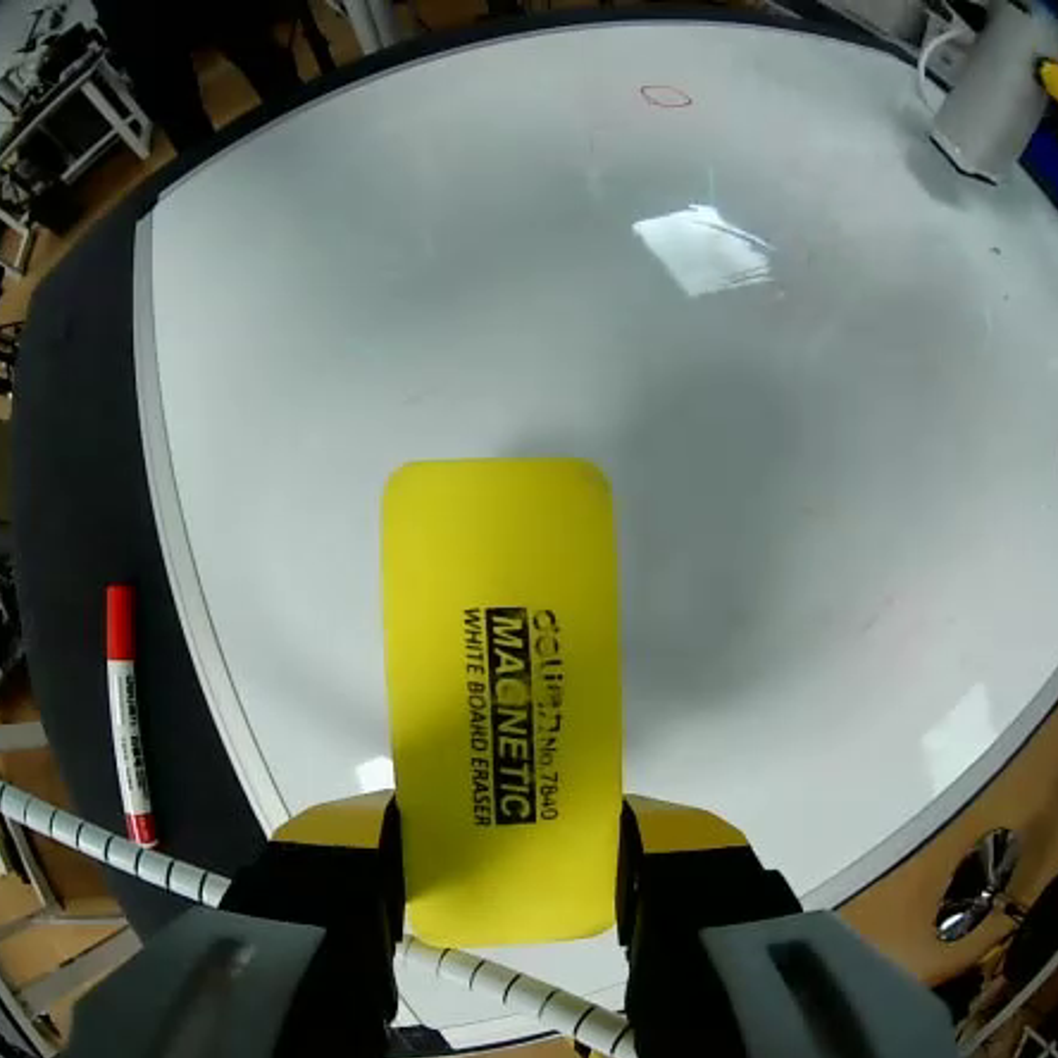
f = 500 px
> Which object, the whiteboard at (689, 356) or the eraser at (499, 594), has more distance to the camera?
The whiteboard.
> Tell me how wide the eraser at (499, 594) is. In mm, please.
44 millimetres.
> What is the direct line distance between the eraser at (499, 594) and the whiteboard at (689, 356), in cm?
14.9 centimetres.
